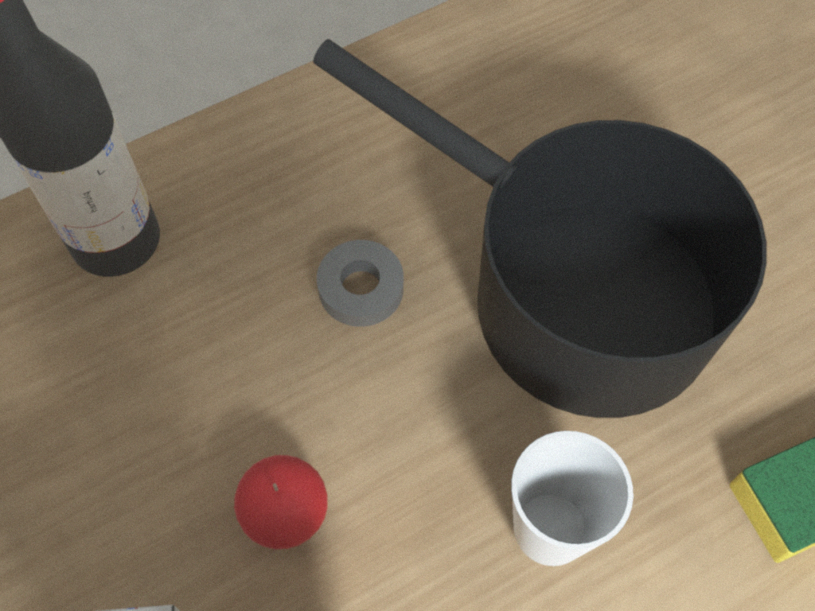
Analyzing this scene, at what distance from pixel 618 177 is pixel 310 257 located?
0.261 meters

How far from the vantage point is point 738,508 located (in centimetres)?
72.6

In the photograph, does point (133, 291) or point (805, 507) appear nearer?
point (805, 507)

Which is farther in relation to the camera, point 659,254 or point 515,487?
point 659,254

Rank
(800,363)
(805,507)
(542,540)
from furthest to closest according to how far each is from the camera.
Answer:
1. (800,363)
2. (805,507)
3. (542,540)

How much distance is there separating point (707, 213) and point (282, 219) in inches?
13.71

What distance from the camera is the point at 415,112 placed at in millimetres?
729

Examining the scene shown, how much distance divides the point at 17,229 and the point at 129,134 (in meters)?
0.917

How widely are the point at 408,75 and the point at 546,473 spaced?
407 millimetres

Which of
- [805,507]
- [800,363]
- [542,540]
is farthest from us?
[800,363]

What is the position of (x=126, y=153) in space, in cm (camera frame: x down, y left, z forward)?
(-11.3, 20.8, 72.8)

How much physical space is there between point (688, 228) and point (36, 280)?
537 millimetres

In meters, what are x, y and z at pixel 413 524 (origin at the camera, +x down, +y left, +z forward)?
(0.160, -0.004, 0.719)

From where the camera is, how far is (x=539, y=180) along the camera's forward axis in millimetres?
785

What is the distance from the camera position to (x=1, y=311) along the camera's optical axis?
2.613ft

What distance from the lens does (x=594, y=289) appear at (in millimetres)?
804

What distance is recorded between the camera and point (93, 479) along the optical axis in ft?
2.406

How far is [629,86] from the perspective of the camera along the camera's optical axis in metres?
0.904

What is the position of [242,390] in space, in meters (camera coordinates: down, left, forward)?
(0.066, 0.129, 0.766)

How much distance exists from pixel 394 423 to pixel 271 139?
289mm

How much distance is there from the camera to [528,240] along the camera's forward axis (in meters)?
0.824

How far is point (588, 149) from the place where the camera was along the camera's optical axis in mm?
769
